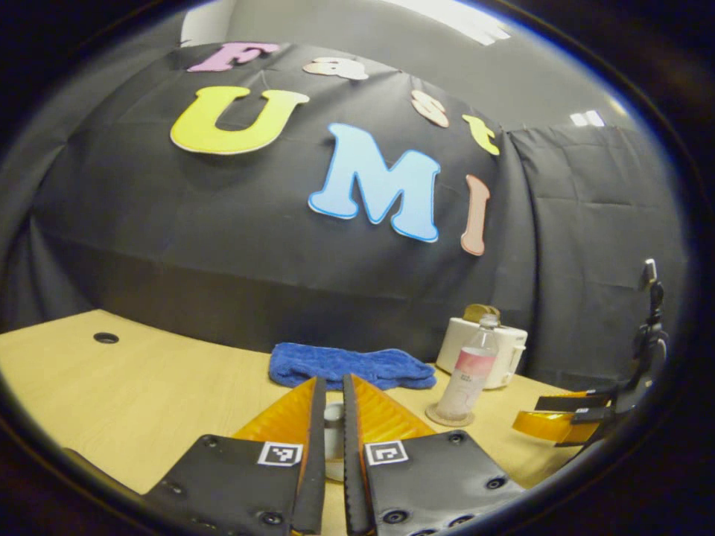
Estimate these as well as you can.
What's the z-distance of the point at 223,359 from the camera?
~0.390m

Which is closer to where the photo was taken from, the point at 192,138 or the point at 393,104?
The point at 192,138

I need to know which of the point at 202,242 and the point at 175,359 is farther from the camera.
The point at 202,242

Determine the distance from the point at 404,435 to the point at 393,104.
~0.967m

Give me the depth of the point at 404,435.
~0.061m

